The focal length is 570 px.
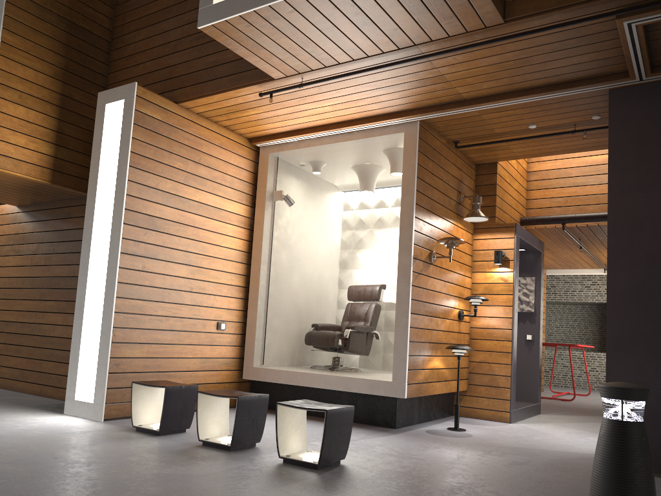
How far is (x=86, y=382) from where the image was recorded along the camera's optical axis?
5.15m

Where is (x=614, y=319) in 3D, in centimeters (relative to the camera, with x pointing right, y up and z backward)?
(228, -34, -460)

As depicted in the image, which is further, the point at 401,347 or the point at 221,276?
the point at 221,276

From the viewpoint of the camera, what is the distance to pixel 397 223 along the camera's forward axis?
7.50 meters

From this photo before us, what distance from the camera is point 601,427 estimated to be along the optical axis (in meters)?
3.33

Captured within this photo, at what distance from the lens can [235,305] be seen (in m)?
6.41

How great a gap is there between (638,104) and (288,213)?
3.82 metres

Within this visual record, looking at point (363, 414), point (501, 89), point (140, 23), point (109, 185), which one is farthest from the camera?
point (140, 23)

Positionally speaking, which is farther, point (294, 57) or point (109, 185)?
point (109, 185)

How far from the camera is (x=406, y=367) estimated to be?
537cm

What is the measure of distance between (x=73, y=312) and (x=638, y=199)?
220 inches

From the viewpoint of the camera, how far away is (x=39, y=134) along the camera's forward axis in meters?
5.72

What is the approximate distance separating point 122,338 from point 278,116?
267 cm

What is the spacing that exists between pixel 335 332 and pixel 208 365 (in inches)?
58.1

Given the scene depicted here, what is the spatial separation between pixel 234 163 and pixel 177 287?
1.61 m

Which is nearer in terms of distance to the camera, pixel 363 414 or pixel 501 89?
pixel 501 89

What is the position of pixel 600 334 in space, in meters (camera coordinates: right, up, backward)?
(6.63, -1.43, -14.03)

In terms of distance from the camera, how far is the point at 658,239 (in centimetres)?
450

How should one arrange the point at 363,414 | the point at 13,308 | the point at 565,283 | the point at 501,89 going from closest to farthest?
the point at 501,89, the point at 363,414, the point at 13,308, the point at 565,283

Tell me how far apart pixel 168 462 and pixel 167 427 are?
3.05 feet

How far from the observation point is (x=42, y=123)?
5.76m

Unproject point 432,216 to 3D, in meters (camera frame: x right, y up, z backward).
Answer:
(1.05, 0.63, -5.91)

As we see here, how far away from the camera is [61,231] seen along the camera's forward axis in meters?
6.51
